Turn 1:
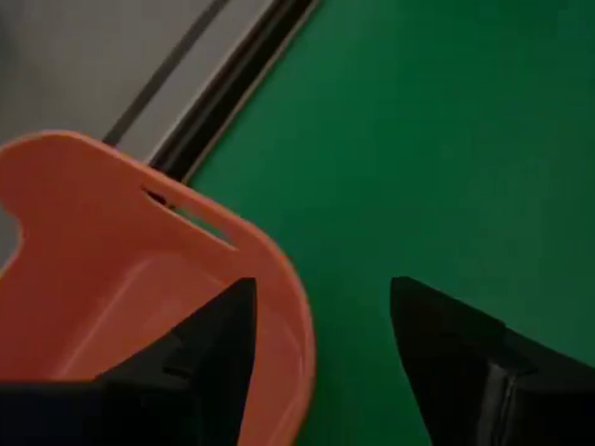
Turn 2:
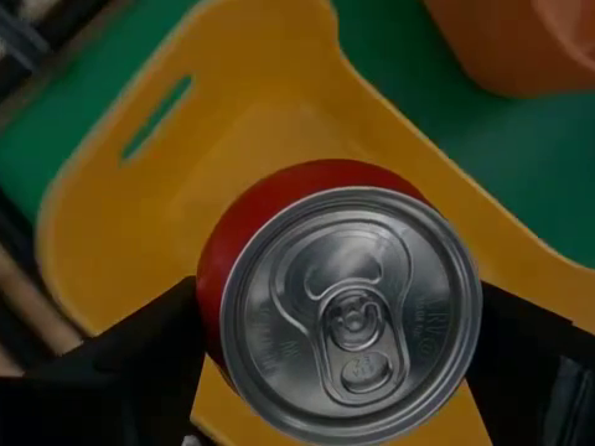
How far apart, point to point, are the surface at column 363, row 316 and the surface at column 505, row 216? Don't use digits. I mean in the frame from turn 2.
seven inches
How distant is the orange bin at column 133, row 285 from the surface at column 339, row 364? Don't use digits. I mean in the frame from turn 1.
five inches
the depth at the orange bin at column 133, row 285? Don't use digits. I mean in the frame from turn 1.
ten inches
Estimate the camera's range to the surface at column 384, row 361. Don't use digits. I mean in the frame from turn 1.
nine inches
